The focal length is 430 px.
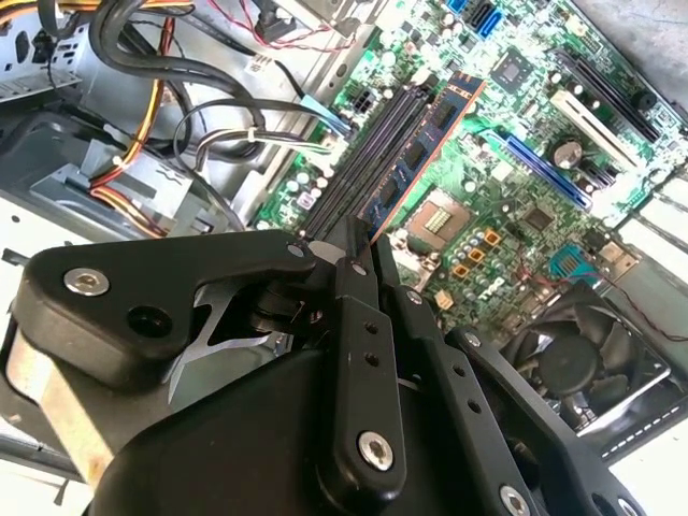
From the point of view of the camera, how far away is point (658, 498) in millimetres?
248

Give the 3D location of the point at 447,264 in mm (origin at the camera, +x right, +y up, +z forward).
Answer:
(87, -6, 354)

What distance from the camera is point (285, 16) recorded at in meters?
0.213

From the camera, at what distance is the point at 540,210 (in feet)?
1.085

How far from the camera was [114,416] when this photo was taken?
63mm

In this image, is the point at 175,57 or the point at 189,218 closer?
the point at 175,57

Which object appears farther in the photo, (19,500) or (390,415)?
(19,500)

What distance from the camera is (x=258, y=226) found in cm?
32.7

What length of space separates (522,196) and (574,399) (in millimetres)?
149

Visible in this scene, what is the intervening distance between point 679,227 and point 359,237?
28.3 centimetres

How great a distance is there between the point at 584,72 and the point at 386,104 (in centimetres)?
13.2

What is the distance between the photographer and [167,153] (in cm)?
27.8

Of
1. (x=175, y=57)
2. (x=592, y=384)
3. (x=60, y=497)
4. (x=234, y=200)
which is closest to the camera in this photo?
(x=175, y=57)

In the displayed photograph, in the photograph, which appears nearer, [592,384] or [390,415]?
[390,415]

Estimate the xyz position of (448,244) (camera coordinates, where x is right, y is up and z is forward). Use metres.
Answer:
(0.086, 0.010, 0.344)

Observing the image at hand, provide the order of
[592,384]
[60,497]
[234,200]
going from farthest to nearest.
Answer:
1. [60,497]
2. [234,200]
3. [592,384]

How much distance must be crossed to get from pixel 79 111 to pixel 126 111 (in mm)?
48

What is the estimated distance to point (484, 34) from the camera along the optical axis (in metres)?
0.265

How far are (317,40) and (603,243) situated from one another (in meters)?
0.261

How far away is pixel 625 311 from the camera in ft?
0.977

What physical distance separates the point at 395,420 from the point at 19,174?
24.8 centimetres

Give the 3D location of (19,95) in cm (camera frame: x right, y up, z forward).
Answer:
(-16.7, 8.4, 21.8)

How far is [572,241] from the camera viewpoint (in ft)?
1.146
